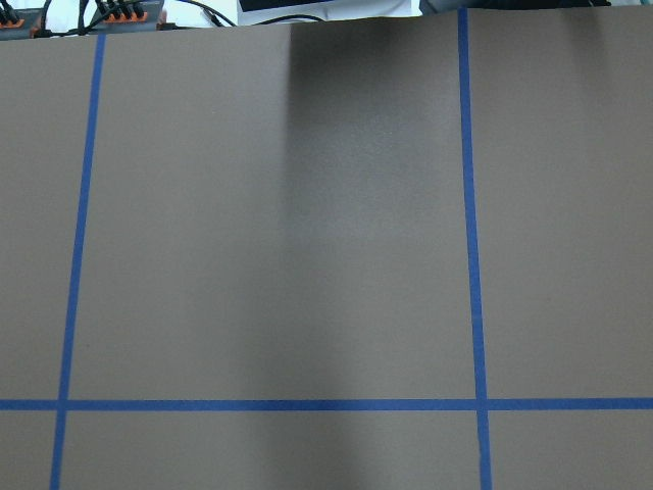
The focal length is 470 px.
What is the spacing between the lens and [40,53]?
528 mm

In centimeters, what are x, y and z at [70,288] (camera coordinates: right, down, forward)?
(-26.0, 4.6, 47.7)

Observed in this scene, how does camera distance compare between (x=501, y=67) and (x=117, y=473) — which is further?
(x=501, y=67)

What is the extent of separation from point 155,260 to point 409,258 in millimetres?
254

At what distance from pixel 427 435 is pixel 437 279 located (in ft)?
0.468

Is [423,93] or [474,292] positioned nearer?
[474,292]

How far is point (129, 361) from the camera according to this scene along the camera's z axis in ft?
1.507

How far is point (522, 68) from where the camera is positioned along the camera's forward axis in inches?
18.96

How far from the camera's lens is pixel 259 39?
0.511 m

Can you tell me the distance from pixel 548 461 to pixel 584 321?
0.427 ft

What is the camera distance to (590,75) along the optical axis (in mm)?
475

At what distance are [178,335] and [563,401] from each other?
0.365 m

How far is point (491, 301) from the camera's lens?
1.455ft

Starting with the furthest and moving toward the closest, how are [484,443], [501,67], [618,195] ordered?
1. [501,67]
2. [618,195]
3. [484,443]

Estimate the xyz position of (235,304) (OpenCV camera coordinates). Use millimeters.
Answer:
(-90, 60, 461)

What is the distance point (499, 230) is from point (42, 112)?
500 mm

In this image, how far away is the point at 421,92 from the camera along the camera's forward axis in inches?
19.12

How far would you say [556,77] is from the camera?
0.477m

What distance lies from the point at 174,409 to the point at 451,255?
30.3 cm

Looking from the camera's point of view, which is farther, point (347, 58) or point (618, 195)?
point (347, 58)

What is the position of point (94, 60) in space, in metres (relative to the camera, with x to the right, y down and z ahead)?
(-0.258, -0.203, 0.521)

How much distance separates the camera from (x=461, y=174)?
46.7 cm

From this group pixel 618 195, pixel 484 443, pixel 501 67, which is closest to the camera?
pixel 484 443
